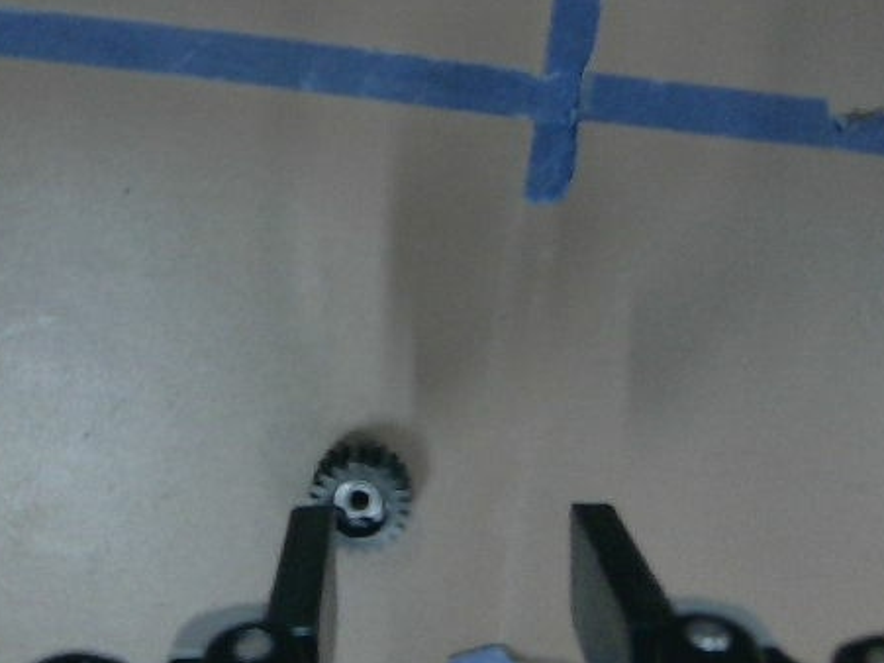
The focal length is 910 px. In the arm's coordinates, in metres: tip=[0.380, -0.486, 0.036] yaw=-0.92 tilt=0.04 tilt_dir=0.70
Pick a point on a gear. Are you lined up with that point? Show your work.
Gear: at (361, 479)
Going straight down, the gripper lands at: (439, 479)
Gap right in the image ≈ -0.017 m
Gap up in the image ≈ 0.003 m
Image right, in the arm's axes = (cos(yaw), sin(yaw)) = (cos(-0.92), sin(-0.92)) = (0.606, -0.796)
Image up, in the arm's axes = (-sin(yaw), cos(yaw)) = (0.796, 0.606)
Move = gap right × image right + gap up × image up = -0.017 × (0.606, -0.796) + 0.003 × (0.796, 0.606) = (-0.008, 0.015) m
New position = tip + move = (0.380, -0.486) + (-0.008, 0.015) = (0.372, -0.471) m
Distance to move = √((-0.008)² + 0.015²) = 0.017 m
Lined up (within 0.02 m)? 0.017 < 0.02, so yes
